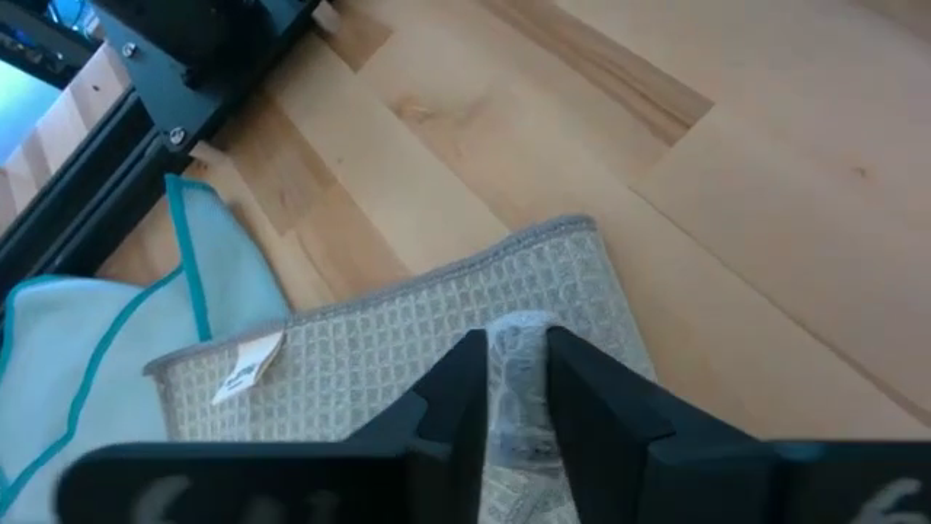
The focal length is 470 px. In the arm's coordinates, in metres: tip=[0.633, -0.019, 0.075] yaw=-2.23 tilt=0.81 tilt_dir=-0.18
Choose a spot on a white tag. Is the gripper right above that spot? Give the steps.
White tag: pixel (256, 350)
Where the gripper would land: (516, 350)
Gap right in the picture ≈ -0.152 m
Gap up in the picture ≈ 0.020 m
Picture right, in the arm's axes = (cos(yaw), sin(yaw)) = (cos(-2.23), sin(-2.23)) = (-0.612, -0.790)
Picture up, in the arm's axes = (-sin(yaw), cos(yaw)) = (0.790, -0.612)
Move = gap right * picture right + gap up * picture up = -0.152 * (-0.612, -0.790) + 0.020 * (0.790, -0.612) = (0.109, 0.108) m
Goal = tip + move = (0.633, -0.019) + (0.109, 0.108) = (0.742, 0.089) m
Distance to move = sqrt(0.109^2 + 0.108^2) = 0.153 m
Lined up (within 0.02 m)? 0.153 >= 0.02, so no
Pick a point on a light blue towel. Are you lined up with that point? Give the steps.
Light blue towel: pixel (92, 326)
Where the gripper would land: (516, 350)
Gap right in the picture ≈ -0.274 m
Gap up in the picture ≈ 0.040 m
Picture right, in the arm's axes = (cos(yaw), sin(yaw)) = (cos(-2.23), sin(-2.23)) = (-0.612, -0.790)
Picture up, in the arm's axes = (-sin(yaw), cos(yaw)) = (0.790, -0.612)
Move = gap right * picture right + gap up * picture up = -0.274 * (-0.612, -0.790) + 0.040 * (0.790, -0.612) = (0.199, 0.192) m
Goal = tip + move = (0.633, -0.019) + (0.199, 0.192) = (0.832, 0.173) m
Distance to move = sqrt(0.199^2 + 0.192^2) = 0.277 m
Lined up (within 0.02 m)? 0.277 >= 0.02, so no
